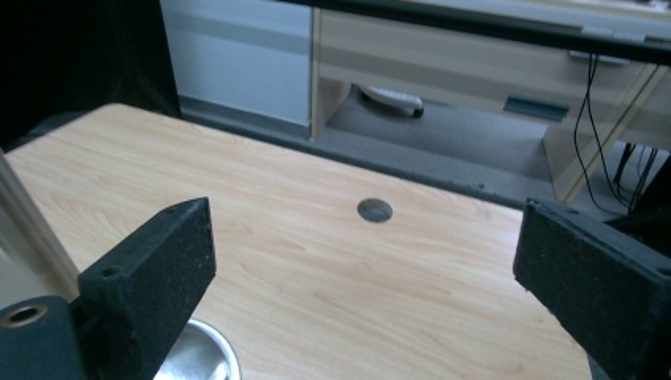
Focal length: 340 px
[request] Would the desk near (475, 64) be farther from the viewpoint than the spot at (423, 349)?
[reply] Yep
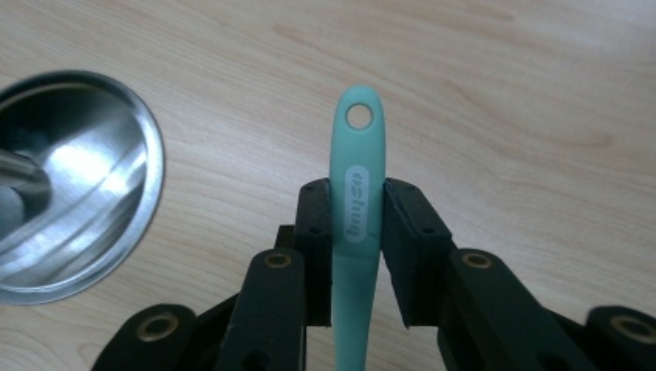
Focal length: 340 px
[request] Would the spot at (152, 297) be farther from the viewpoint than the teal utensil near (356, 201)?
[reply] Yep
